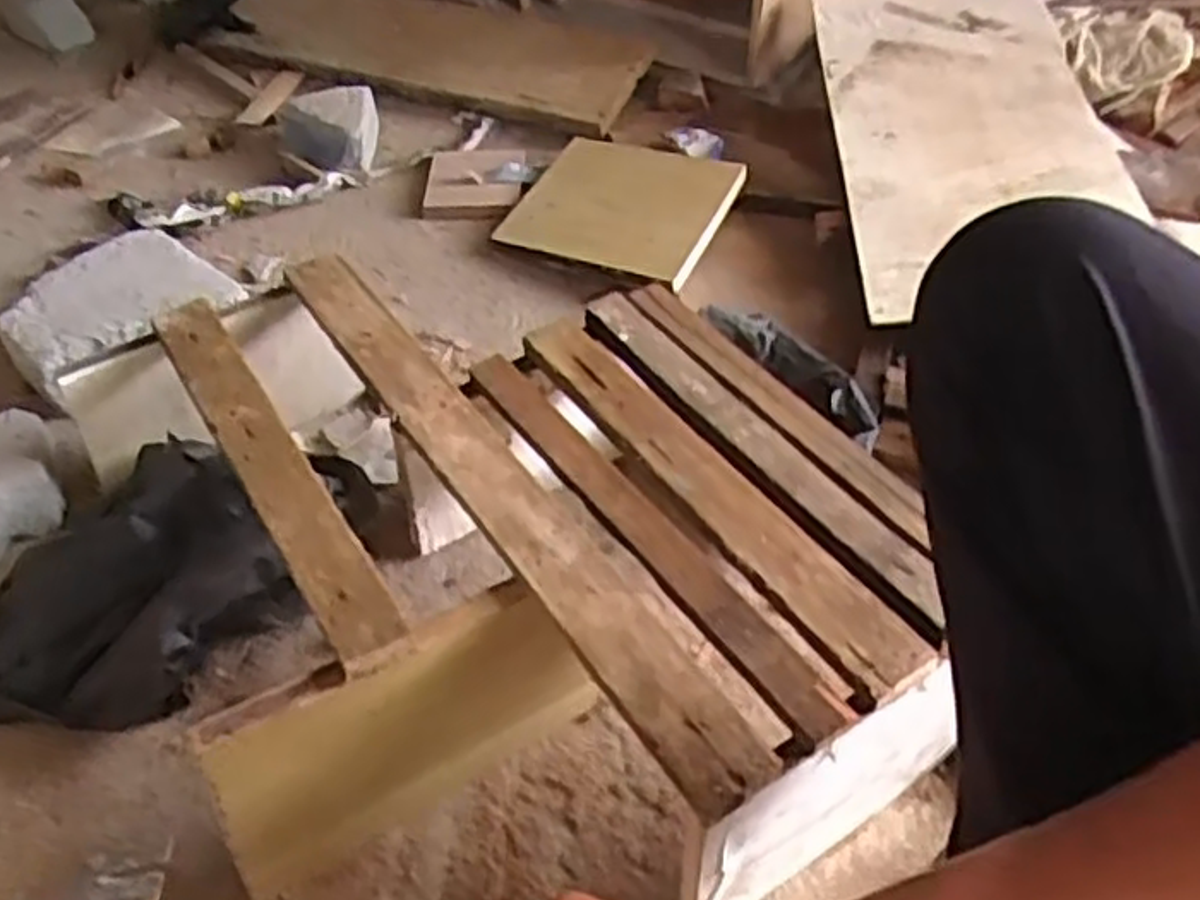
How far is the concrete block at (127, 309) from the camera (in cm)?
106.8
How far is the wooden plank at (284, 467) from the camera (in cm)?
73.5
